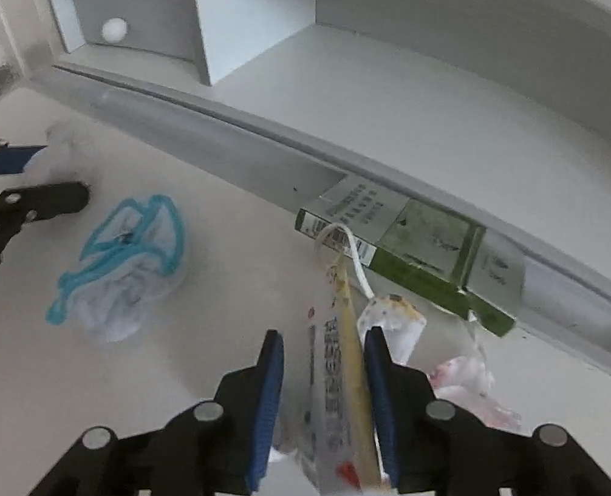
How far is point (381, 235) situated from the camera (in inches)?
6.58

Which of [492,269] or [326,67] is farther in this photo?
[326,67]

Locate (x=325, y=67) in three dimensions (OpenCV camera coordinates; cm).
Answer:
(1.5, -14.7, 28.0)

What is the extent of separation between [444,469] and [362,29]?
34.9cm

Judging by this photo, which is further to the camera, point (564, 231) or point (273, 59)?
point (273, 59)

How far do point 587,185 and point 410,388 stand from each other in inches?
9.03

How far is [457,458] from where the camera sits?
59 millimetres

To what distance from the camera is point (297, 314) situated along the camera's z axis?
16.5 cm

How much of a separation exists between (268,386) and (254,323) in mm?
73

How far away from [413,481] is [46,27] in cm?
72.2

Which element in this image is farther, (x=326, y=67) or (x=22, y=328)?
(x=326, y=67)

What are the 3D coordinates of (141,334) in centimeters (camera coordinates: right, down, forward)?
(-7.7, 4.0, 16.1)

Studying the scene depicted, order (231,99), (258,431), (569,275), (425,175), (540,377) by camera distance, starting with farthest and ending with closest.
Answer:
(231,99) → (425,175) → (569,275) → (540,377) → (258,431)

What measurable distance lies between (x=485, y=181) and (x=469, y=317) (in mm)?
103

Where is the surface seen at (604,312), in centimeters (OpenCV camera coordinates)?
(16.6, 3.6, 15.8)

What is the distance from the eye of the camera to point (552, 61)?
224 mm

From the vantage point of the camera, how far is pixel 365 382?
0.097 meters

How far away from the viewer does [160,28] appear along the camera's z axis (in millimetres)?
260

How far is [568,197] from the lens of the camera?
20.3 centimetres

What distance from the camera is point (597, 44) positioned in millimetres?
187

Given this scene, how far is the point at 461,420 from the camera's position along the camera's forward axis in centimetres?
7.1

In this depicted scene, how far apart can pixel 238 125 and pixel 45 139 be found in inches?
6.92

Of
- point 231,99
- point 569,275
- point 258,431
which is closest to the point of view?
point 258,431
